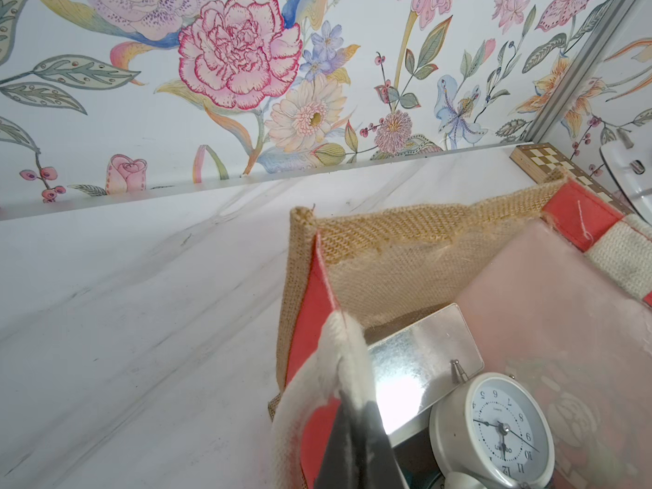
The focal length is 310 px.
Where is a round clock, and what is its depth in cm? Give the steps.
Location: (489, 428)
Edges: (431, 441), (548, 425)
Size in pixels = sqrt((548 - 431)^2 + (441 - 425)^2) = 118 px
Actual size: about 8.2 cm
Distance = focal length * actual size / size in pixels = 310 * 8.2 / 118 = 21.5 cm
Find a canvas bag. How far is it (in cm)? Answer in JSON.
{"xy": [390, 264], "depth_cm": 18.3}
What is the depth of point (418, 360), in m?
0.25
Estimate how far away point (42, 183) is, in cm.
38.4
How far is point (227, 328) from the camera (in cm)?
33.4
